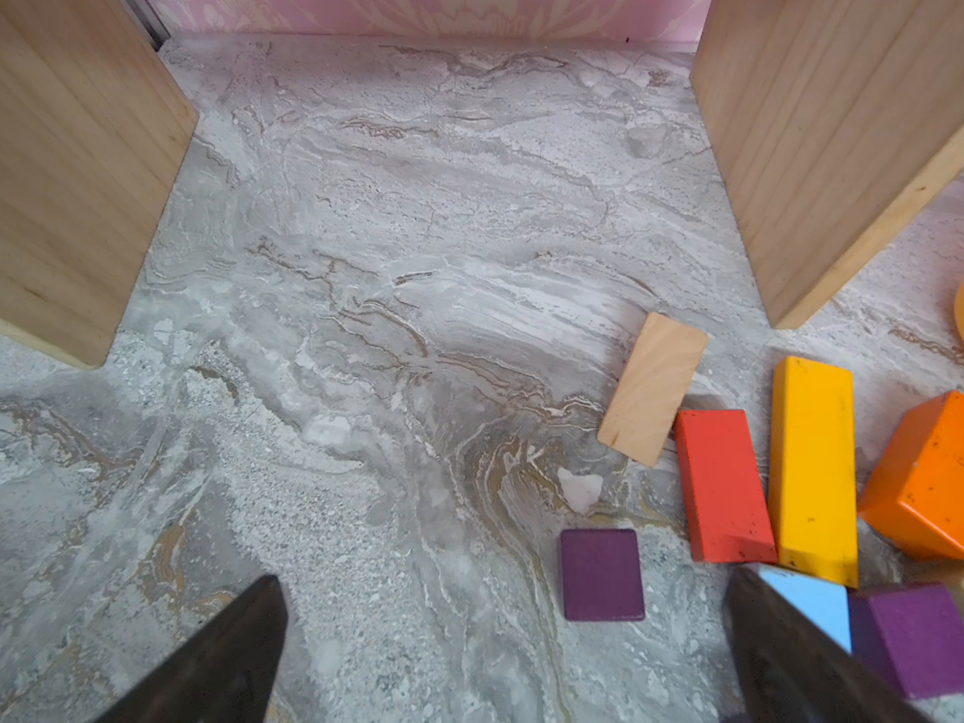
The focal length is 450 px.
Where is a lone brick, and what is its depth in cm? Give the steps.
Location: (600, 572)
Opposite edges: (559, 577), (641, 572)
Size in pixels = √((641 - 559)² + (577 - 572)²) = 82 px
Actual size ≈ 3.1 cm
Depth = focal length · actual size / size in pixels = 450 · 3.1 / 82 = 17.0 cm
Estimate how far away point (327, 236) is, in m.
0.28
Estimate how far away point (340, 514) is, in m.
0.21
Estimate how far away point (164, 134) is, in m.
0.31
